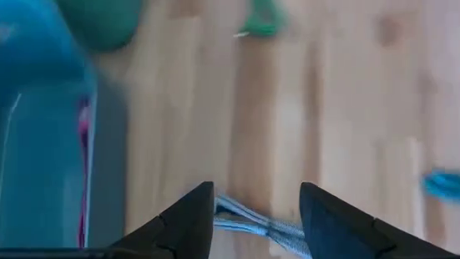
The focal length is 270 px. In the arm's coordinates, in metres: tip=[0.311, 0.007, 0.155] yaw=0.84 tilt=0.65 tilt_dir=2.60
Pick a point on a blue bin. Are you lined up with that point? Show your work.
Blue bin: at (32, 78)
Where the gripper would land if lowered straight down: (268, 218)
Error right in the image ≈ -0.253 m
Error up in the image ≈ 0.152 m
Image right, in the arm's axes = (cos(yaw), sin(yaw)) = (cos(0.84), sin(0.84)) = (0.667, 0.745)
Image up, in the arm's axes = (-sin(yaw), cos(yaw)) = (-0.745, 0.667)
Move = error right · image right + error up · image up = -0.253 · (0.667, 0.745) + 0.152 · (-0.745, 0.667) = (-0.282, -0.087) m
Goal = tip + move = (0.311, 0.007) + (-0.282, -0.087) = (0.029, -0.080) m
Length of the move = √((-0.282)² + (-0.087)²) = 0.295 m
Lined up (within 0.02 m)? 0.295 ≥ 0.02, so no
